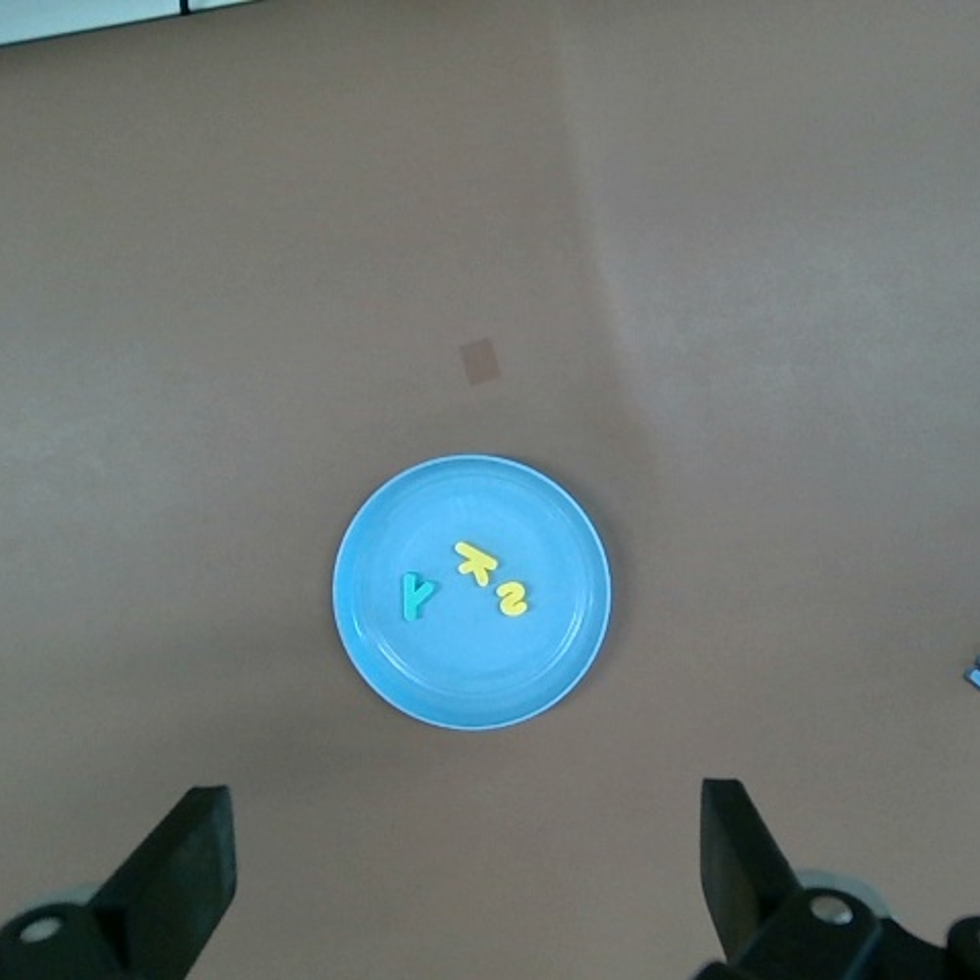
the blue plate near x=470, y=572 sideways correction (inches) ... left: 1.1
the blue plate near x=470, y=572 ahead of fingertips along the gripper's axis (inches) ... 16.2
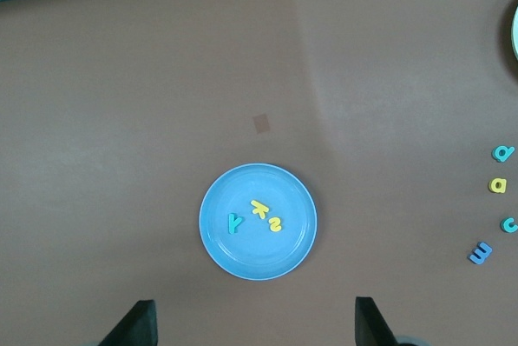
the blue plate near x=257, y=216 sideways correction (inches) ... left: 1.1
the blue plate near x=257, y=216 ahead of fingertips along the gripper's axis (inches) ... 16.3
